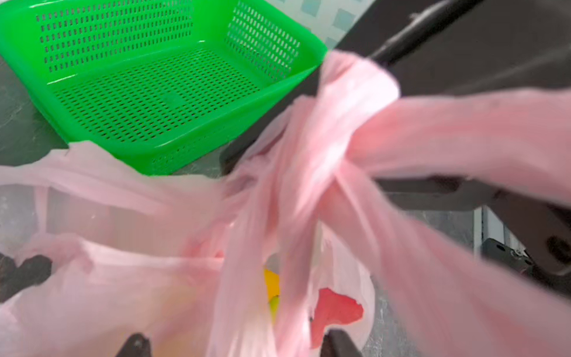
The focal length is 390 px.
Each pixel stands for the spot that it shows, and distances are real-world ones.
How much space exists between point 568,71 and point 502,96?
15mm

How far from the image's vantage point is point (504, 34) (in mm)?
88

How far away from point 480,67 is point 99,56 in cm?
53.1

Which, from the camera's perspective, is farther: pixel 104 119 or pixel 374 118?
pixel 104 119

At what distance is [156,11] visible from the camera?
549mm

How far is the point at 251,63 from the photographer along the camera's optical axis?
625 mm

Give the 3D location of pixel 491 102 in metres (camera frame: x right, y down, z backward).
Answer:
(0.039, -0.014, -0.082)

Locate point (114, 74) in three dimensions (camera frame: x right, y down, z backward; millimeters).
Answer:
(-241, -137, -516)

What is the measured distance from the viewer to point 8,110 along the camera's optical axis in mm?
419

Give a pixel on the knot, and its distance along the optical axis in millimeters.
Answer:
(351,103), 84 millimeters

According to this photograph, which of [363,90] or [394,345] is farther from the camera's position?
[394,345]

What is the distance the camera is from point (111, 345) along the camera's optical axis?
0.152 meters

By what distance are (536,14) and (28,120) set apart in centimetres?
48.6

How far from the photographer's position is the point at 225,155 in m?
0.107

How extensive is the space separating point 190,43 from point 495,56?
59.8 cm

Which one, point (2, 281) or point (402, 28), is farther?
point (2, 281)

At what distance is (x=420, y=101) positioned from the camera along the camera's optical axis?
8.7cm

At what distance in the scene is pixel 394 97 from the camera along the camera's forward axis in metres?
0.088
